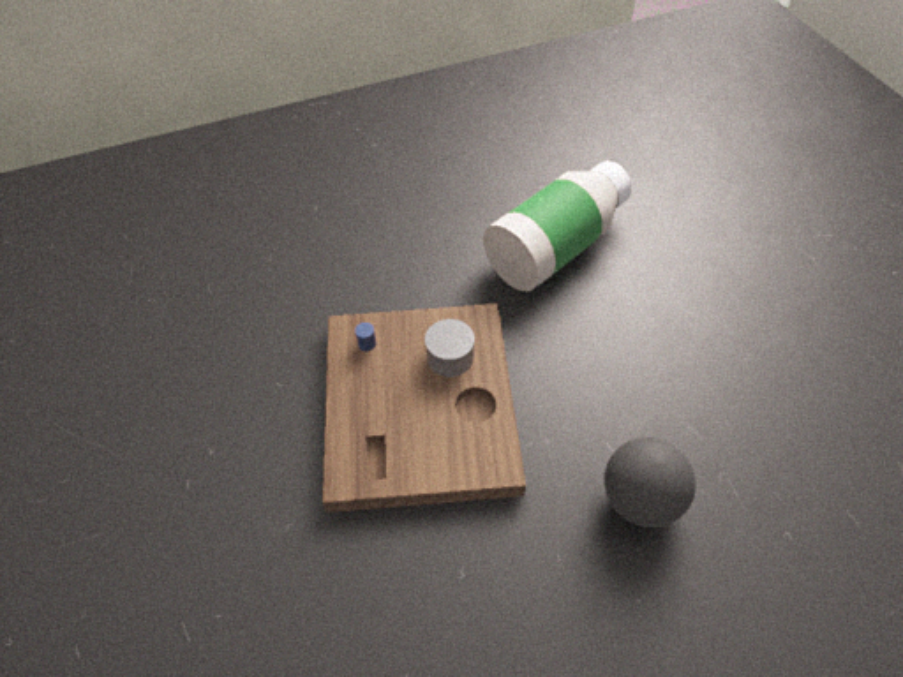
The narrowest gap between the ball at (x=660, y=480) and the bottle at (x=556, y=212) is 11.4 cm.
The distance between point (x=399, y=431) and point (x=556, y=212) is 16.0 cm.
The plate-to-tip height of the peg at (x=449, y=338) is 1.8 cm.
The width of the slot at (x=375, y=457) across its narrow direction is 1.1 cm.
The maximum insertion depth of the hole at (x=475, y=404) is 0.7 cm.
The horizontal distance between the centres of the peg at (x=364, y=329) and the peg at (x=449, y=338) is 4.9 cm.
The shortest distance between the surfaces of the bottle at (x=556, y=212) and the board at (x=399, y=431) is 2.4 cm.
